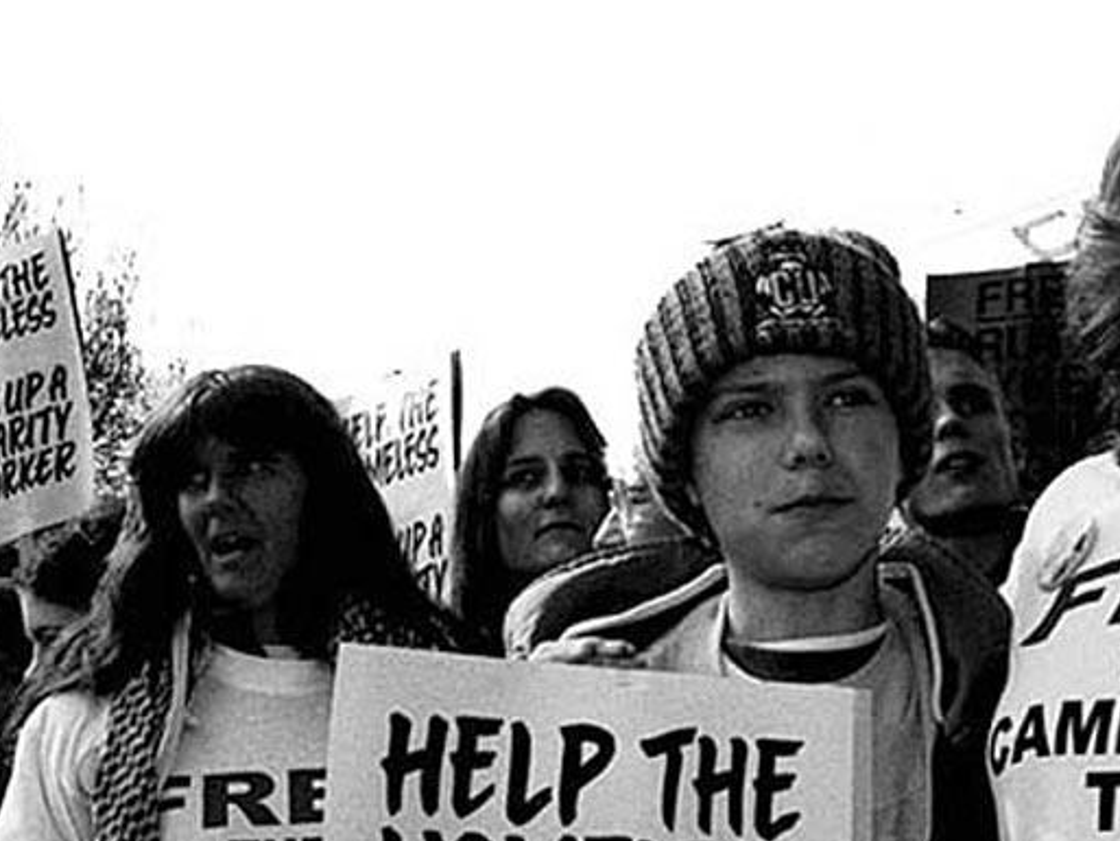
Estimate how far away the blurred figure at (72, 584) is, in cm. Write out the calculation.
Endpoints: (102, 497), (43, 650)
Physical size ≈ 33.1 cm
Size in pixels = √((102 - 43)² + (650 - 497)²) = 164 px
Focal length ≈ 2680 px
Depth = focal length · physical size / size in pixels = 2680 · 33.1 / 164 = 540.9 cm
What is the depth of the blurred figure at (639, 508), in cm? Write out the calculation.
Endpoints: (597, 531), (685, 531)
Physical size ≈ 15.6 cm
Size in pixels = 685 - 597 = 88 px
Depth = focal length · physical size / size in pixels = 2680 · 15.6 / 88 = 475.1 cm
